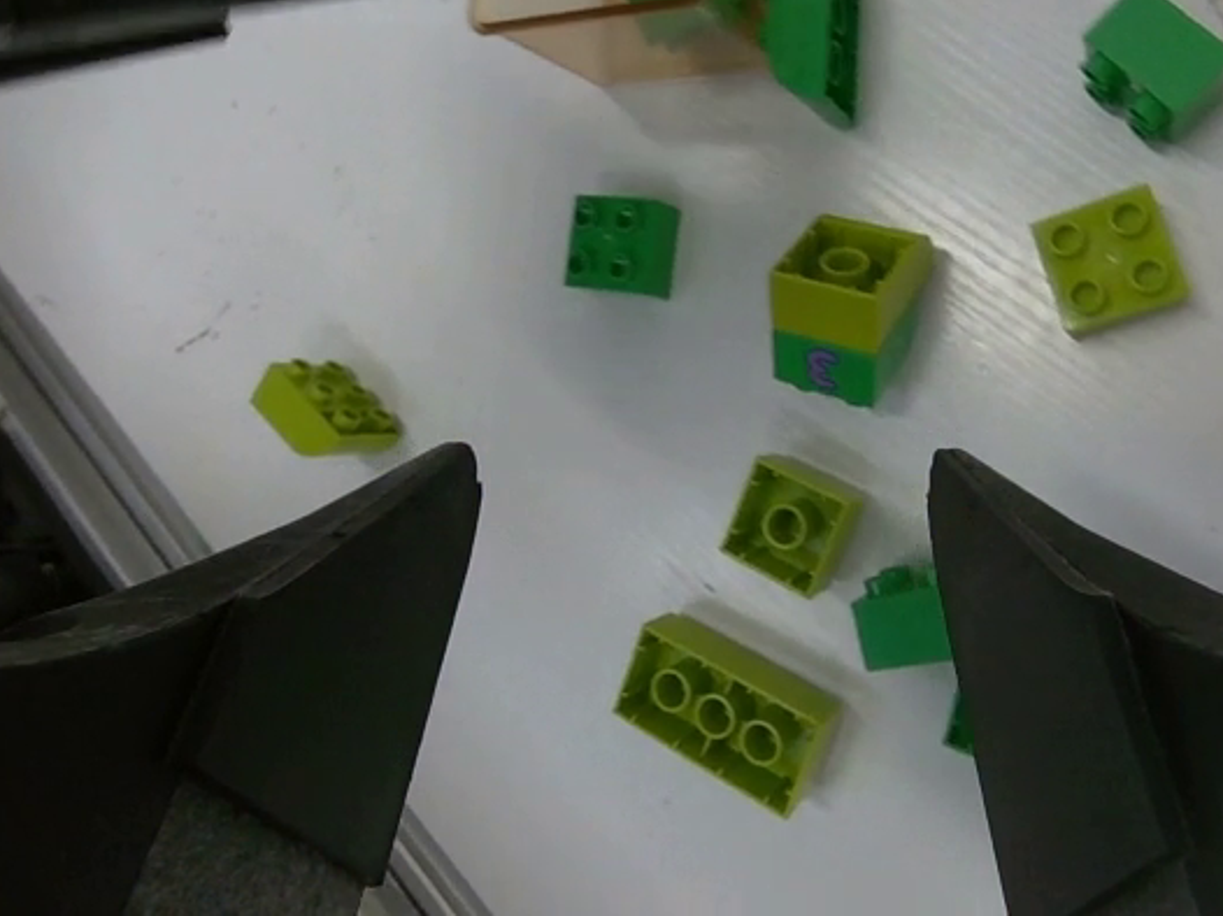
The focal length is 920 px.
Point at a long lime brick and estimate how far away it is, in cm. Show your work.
Pixel: (726, 712)
Endpoints: (632, 652), (819, 761)
Span in pixels = √((819 − 632)² + (761 − 652)²) = 216 px
Actual span ≈ 6.5 cm
Depth = focal length × actual span ÷ span in pixels = 920 × 6.5 ÷ 216 = 27.7 cm
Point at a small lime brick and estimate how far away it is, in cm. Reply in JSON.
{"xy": [791, 521], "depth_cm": 27.7}
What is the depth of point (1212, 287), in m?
0.24
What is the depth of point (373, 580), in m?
0.11
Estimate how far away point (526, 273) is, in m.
0.34
